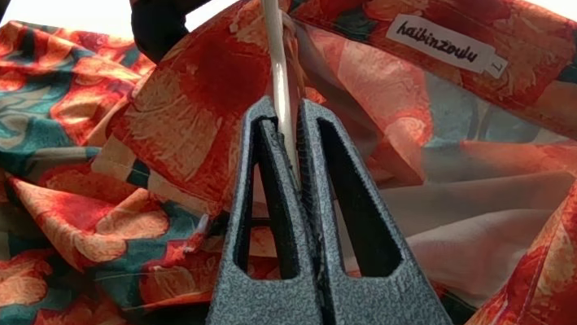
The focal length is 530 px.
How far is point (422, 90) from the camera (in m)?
0.242
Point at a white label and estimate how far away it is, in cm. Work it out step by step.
Location: (459, 50)
Opposite edges: (391, 23), (504, 69)
Size in the image = √((504 - 391)² + (69 - 23)²) = 122 px
Physical size ≈ 5.4 cm
Depth = focal length · physical size / size in the image = 530 · 5.4 / 122 = 23.5 cm
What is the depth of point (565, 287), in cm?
19.9
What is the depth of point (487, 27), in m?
0.229
